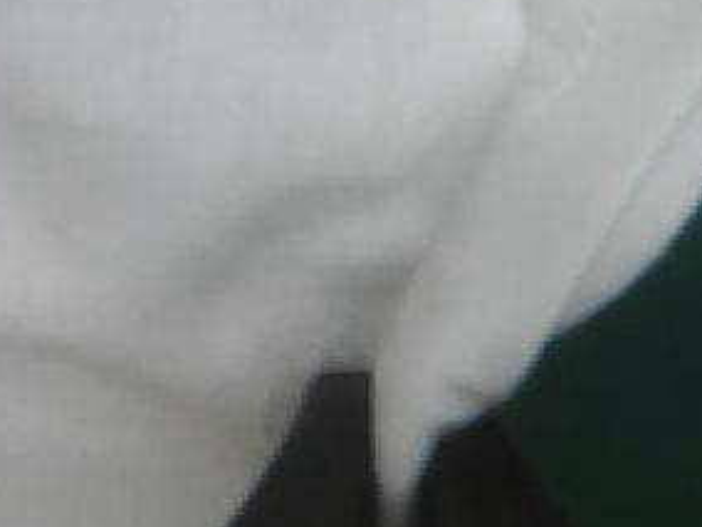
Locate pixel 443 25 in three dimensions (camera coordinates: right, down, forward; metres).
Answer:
(0.008, -0.021, 0.108)

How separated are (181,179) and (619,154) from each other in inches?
1.58

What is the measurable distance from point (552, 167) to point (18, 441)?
5.9cm

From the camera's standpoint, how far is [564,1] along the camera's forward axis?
108 mm

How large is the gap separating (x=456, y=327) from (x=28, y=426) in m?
0.044

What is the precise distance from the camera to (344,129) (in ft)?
0.363

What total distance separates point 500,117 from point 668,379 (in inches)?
1.34

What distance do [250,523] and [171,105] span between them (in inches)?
1.55

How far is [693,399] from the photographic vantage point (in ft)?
0.414

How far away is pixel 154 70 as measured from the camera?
0.109 metres

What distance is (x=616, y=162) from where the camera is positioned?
4.38 inches

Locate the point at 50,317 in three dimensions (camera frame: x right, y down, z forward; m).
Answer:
(-0.029, 0.005, 0.119)

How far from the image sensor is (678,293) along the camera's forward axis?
0.396 ft

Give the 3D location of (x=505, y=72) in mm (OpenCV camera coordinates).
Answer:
(14, -17, 110)

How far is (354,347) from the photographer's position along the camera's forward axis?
121mm

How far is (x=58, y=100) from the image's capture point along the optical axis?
0.111 m

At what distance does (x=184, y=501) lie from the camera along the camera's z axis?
129 mm
